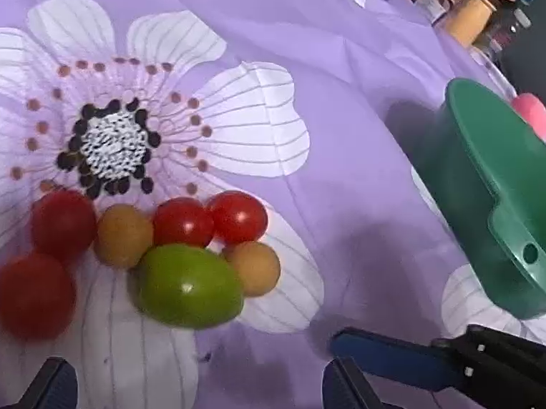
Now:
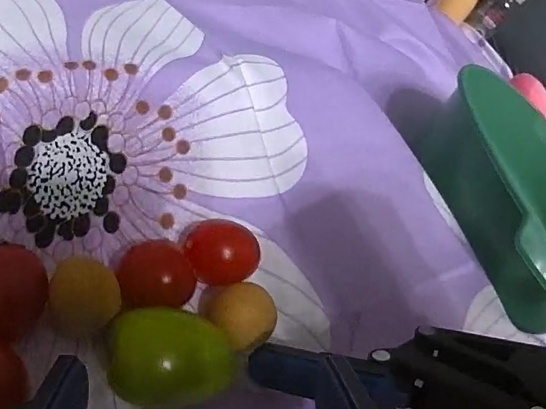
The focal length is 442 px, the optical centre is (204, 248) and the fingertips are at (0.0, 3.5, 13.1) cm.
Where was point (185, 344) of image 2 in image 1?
[204, 275]
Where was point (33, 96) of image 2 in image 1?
[90, 82]
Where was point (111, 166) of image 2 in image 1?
[149, 142]
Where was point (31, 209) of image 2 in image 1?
[84, 169]
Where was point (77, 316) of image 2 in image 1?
[118, 250]
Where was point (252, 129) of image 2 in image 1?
[263, 122]
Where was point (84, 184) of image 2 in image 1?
[126, 153]
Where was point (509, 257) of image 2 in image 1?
[485, 239]
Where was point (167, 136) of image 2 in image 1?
[194, 122]
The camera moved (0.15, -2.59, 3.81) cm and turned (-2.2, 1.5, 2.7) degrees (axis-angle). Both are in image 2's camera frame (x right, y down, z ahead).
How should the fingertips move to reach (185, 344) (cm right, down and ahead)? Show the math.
Same point in image 1: (204, 275)
Lens distortion: small
Without the rotation = (204, 275) rotated by (2.2, -1.5, -2.7) degrees = (193, 258)
Shift in y = 258 − 344 = -86 px
Pixels from centre = 258 − 248 = 10 px
Depth = (focal length × move down − pixels from centre × move ahead) / shift = (442 × (-2.59) − 10 × 3.81) / (-86) = (-1144.78 − 38.1) / (-86) = -1182.88 / (-86) = 13.8 cm
Right of the camera = (x − centre x) × depth / focal length = (185 − 204) × 13.8 / 442 = -0.6 cm
Down from the camera = (y − centre y) × depth / focal length = (344 − 248) × 13.8 / 442 = 3.0 cm
Offset = (right, down, depth) − fingertips = (-0.6, 3.0, 13.8) − (0.0, 3.5, 13.1) = (-0.6, -0.5, 0.7) cm
Is that point where the fingertips would close? maybe
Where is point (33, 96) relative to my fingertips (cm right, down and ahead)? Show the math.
Same point in image 1: (90, 82)
Lens distortion: too large to triangulate
Depth by eye ≈ 14.9 cm
Right of the camera ≈ -6.4 cm
Down from the camera ≈ -5.6 cm
Offset = (right, down, depth) − fingertips = (-6.4, -5.6, 14.9) − (0.0, 3.5, 13.1) = (-6.4, -9.1, 1.8) cm
Is that point where the fingertips would close? no
